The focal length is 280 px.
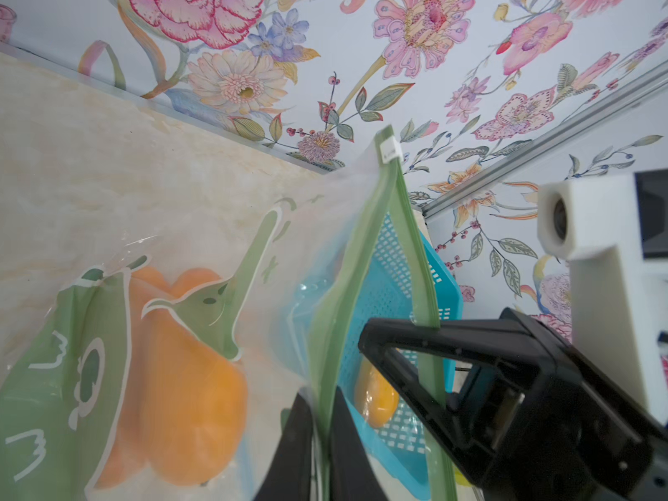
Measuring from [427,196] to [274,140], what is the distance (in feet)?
1.701

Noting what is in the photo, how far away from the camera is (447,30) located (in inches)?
16.04

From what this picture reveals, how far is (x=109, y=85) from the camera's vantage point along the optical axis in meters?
0.353

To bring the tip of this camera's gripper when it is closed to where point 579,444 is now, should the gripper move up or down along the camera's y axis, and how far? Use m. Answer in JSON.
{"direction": "down", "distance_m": 0.018}

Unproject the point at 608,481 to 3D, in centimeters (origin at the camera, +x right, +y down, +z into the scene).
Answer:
(8.9, 7.0, 9.7)

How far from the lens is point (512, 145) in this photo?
2.309 ft

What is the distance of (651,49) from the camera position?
1.731ft

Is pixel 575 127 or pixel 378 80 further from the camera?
pixel 575 127

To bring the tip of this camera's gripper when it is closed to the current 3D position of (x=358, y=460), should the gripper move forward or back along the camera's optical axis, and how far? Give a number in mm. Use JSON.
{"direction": "back", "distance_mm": 30}

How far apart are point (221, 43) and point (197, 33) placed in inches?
1.13

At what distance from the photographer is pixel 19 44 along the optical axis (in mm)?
299

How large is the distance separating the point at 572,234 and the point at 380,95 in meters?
0.445

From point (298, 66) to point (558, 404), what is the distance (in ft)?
1.458

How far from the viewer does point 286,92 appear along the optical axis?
437 millimetres

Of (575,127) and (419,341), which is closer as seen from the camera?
(419,341)

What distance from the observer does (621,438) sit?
100 mm

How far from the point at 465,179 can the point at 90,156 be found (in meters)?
0.819

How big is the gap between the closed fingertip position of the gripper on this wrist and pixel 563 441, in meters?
0.094

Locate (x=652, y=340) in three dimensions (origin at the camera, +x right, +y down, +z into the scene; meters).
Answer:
(0.111, 0.029, 0.104)

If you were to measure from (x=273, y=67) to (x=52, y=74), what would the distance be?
0.262 metres

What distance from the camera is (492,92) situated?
1.759 ft

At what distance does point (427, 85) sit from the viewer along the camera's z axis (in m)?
0.489

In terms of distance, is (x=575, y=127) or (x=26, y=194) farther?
(x=575, y=127)

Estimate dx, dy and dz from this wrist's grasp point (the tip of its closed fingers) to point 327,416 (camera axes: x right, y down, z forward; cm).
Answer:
(0.3, -0.5, -1.8)

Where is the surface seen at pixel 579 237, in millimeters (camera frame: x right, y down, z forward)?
(90, -5, 108)

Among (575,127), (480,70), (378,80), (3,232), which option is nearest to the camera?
(3,232)

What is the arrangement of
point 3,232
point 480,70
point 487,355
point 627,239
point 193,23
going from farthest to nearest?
point 480,70, point 193,23, point 3,232, point 487,355, point 627,239
